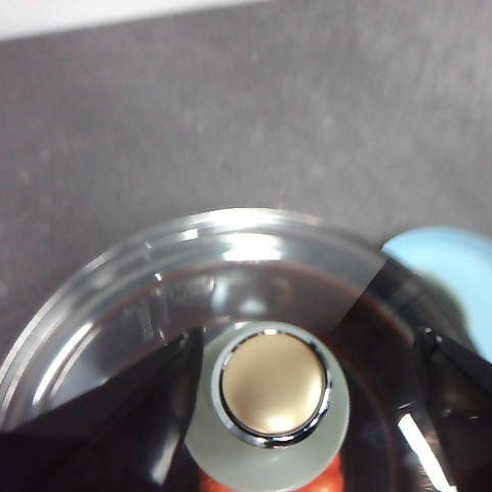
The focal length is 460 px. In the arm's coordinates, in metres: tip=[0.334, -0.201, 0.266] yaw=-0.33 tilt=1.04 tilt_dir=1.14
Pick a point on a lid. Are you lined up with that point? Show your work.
Lid: at (180, 277)
Going straight down, the gripper lands at: (286, 431)
Offset right in the picture ≈ -0.059 m
Offset up in the picture ≈ 0.105 m
Picture right, in the arm's axes = (cos(yaw), sin(yaw)) = (cos(-0.33), sin(-0.33)) = (0.946, -0.324)
Picture up, in the arm's axes = (-sin(yaw), cos(yaw)) = (0.324, 0.946)
Move = offset right · picture right + offset up · picture up = -0.059 · (0.946, -0.324) + 0.105 · (0.324, 0.946) = (-0.022, 0.118) m
New position = tip + move = (0.334, -0.201) + (-0.022, 0.118) = (0.312, -0.083) m
Distance to move = √((-0.022)² + 0.118²) = 0.120 m
Lined up (within 0.02 m)? 0.120 ≥ 0.02, so no
